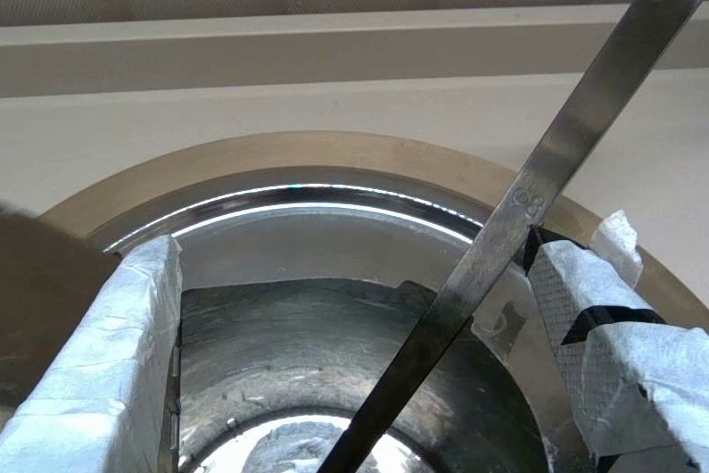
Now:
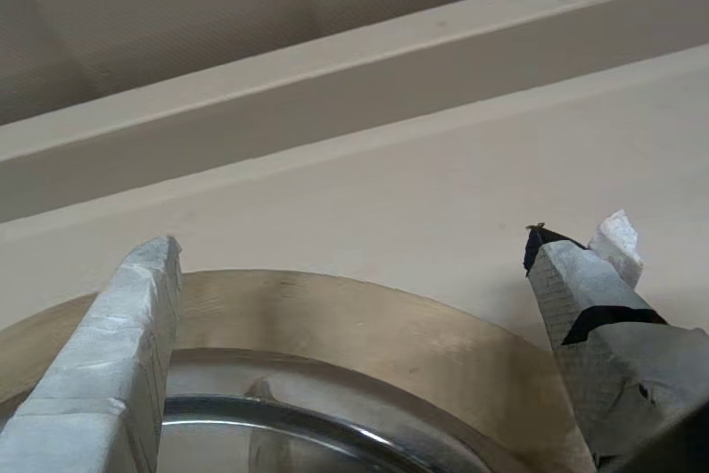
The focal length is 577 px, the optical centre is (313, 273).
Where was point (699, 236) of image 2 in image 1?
[688, 160]
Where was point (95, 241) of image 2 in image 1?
[311, 100]
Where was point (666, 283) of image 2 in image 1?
[669, 179]
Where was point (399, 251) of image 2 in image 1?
[512, 139]
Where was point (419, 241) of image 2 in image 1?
[524, 136]
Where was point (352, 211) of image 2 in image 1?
[483, 114]
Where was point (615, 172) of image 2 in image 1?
[642, 122]
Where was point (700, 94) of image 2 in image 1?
[691, 94]
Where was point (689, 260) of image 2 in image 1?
[682, 170]
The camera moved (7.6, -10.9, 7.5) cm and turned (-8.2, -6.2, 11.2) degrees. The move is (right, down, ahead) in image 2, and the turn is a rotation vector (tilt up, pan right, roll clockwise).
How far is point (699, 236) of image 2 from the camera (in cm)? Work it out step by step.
Same point in image 1: (688, 160)
Lens distortion: small
With the camera's turn undone = (688, 160) rotated by (8.2, 6.2, -11.2) degrees = (764, -30)
Disparity in y = -30 - 236 = -266 px
Pixels from centre = -30 - 273 = -303 px
Depth = (focal length * move down - pixels from centre * move ahead) / disparity = (577 * (-10.9) - (-303) * 7.5) / (-266) = (-6289.3 - (-2272.5)) / (-266) = -4016.8 / (-266) = 15.1 cm
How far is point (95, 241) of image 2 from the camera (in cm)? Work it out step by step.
Same point in image 1: (311, 100)
Lens distortion: small
With the camera's turn undone = (311, 100) rotated by (8.2, 6.2, -11.2) degrees = (331, 3)
Disparity in y = 3 - 241 = -238 px
Pixels from centre = 3 - 273 = -270 px
Depth = (focal length * move down - pixels from centre * move ahead) / disparity = (577 * (-10.9) - (-270) * 7.5) / (-238) = (-6289.3 - (-2025)) / (-238) = -4264.3 / (-238) = 17.9 cm
